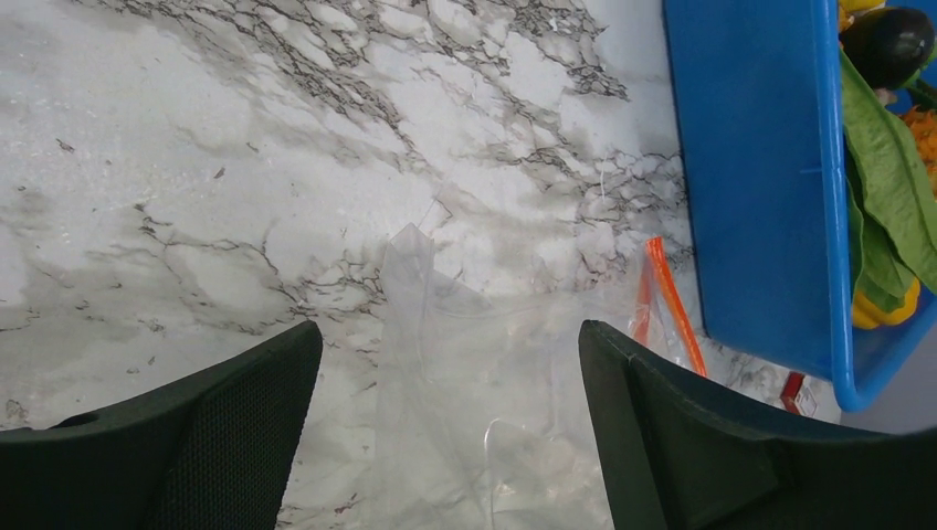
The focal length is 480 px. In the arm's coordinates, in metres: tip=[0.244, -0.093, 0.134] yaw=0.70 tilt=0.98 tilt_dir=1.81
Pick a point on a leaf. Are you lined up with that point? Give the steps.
Leaf: pixel (896, 193)
Spot straight below the gripper: (323, 298)
Gap right in the picture ≈ 0.335 m
Gap up in the picture ≈ 0.064 m
Picture right, in the arm's axes = (cos(yaw), sin(yaw)) = (cos(0.70), sin(0.70)) = (0.765, 0.644)
Picture up, in the arm's axes = (-sin(yaw), cos(yaw)) = (-0.644, 0.765)
Move = gap right * picture right + gap up * picture up = 0.335 * (0.765, 0.644) + 0.064 * (-0.644, 0.765) = (0.215, 0.265) m
New position = tip + move = (0.244, -0.093) + (0.215, 0.265) = (0.459, 0.172) m
Distance to move = sqrt(0.215^2 + 0.265^2) = 0.341 m
Lined up (within 0.02 m)? 0.341 >= 0.02, so no
